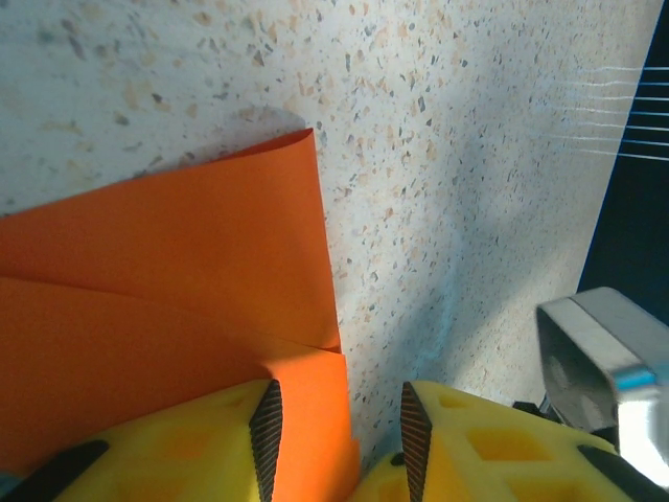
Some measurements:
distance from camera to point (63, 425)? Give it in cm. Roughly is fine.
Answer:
6 cm or so.
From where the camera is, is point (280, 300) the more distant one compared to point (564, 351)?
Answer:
No
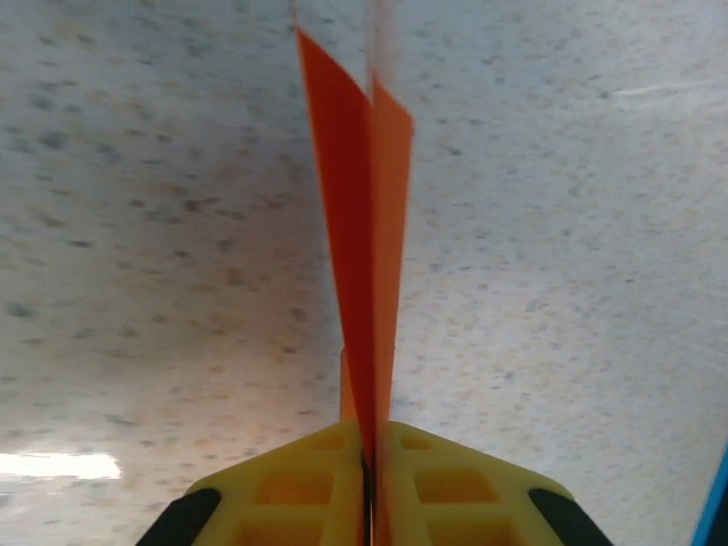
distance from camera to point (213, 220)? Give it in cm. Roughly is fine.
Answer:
11 cm or so.
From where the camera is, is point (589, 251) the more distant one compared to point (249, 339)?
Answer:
Yes
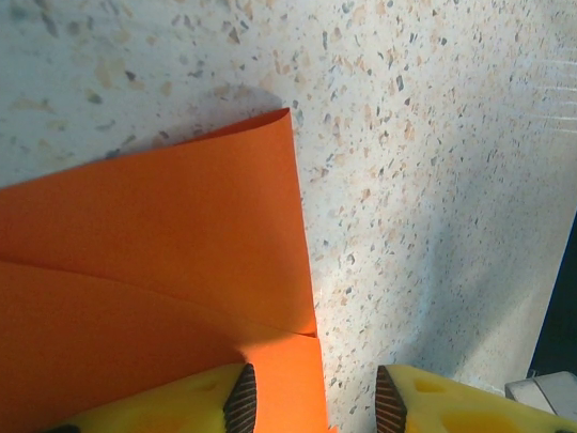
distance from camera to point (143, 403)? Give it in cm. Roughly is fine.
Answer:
7 cm or so.
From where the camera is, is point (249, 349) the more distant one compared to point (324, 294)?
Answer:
No
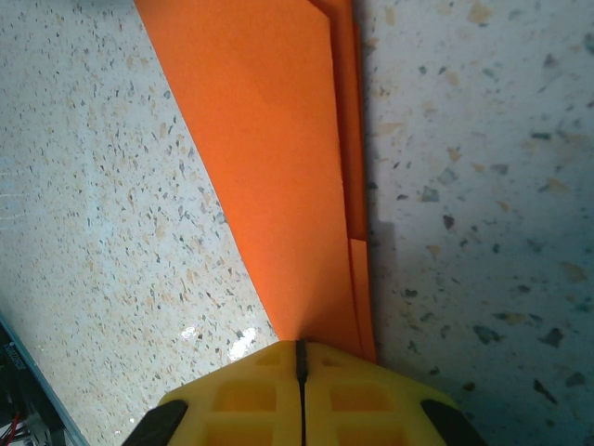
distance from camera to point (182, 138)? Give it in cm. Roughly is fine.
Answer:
11 cm or so.
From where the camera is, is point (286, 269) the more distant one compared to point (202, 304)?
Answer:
No
